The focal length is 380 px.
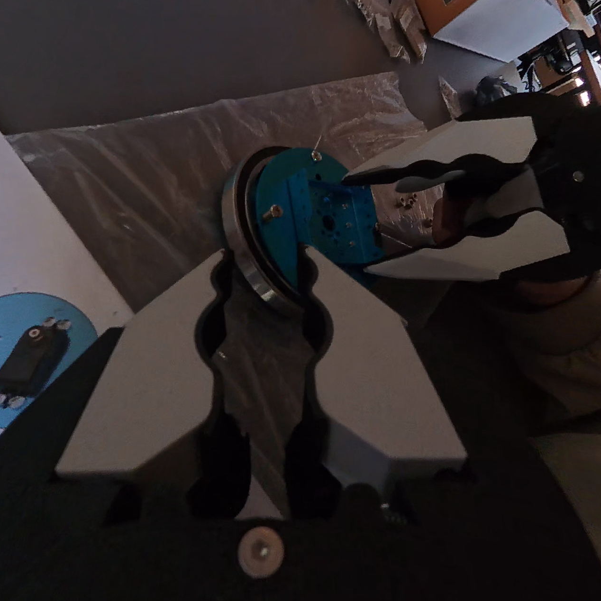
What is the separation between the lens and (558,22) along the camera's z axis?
54.7cm

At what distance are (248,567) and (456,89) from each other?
0.50 meters

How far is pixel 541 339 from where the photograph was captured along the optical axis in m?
0.31

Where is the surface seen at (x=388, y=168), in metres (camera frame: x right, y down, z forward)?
(0.041, -0.064, 0.186)

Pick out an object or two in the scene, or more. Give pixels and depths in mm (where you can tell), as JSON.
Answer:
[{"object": "ring", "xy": [243, 250]}, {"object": "disc", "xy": [277, 186], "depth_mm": 170}, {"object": "bracket", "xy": [332, 220], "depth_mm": 189}]

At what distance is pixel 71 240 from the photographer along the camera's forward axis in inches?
4.87

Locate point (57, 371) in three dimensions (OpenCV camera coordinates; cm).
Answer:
(-7.6, 2.2, 11.3)

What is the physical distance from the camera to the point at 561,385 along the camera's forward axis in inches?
12.86

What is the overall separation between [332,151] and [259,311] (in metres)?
0.13

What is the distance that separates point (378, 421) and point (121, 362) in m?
0.06

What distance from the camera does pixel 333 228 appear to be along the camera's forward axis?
0.19 meters

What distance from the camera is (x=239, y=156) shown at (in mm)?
186

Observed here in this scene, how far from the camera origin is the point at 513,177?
0.22 meters

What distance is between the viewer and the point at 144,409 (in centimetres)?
7.2
